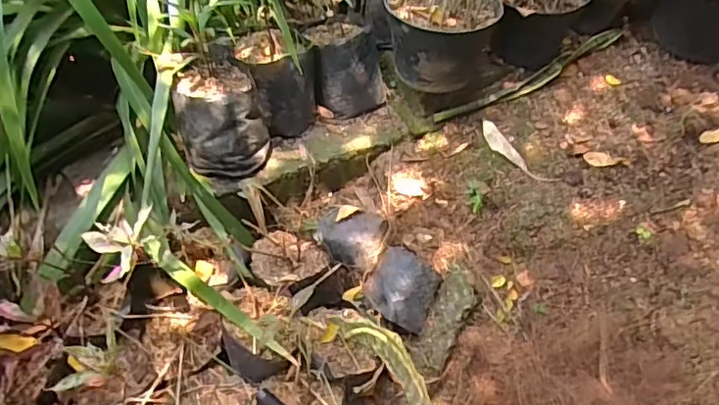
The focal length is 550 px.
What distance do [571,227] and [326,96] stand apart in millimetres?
448

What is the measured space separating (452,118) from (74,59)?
66.0 cm

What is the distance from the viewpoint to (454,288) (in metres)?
0.803

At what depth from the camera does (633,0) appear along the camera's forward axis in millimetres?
1085

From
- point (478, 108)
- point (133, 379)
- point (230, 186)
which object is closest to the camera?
point (133, 379)

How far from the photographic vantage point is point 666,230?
79.1 cm

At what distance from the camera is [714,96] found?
38.05 inches

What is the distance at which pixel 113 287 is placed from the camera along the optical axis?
2.548 ft

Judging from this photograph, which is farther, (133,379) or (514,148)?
(514,148)

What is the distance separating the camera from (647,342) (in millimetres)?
736

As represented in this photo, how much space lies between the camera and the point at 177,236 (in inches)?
29.72

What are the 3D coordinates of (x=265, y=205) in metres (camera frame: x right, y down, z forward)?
(-0.143, 0.005, 0.849)

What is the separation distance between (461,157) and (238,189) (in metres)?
0.368

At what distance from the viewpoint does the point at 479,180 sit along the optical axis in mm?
894

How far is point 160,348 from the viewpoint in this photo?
0.761m

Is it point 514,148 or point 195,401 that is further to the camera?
point 514,148

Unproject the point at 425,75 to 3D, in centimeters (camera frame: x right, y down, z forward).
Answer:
(10.4, -19.9, 86.9)

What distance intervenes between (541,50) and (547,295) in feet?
1.534

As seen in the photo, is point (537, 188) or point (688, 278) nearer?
point (688, 278)

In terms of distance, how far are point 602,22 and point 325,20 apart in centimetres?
53.3

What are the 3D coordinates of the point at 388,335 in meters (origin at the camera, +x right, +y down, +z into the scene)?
(0.022, 0.103, 0.430)

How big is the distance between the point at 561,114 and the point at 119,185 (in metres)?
0.717

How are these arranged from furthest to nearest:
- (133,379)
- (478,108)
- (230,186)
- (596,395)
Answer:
1. (478,108)
2. (230,186)
3. (133,379)
4. (596,395)
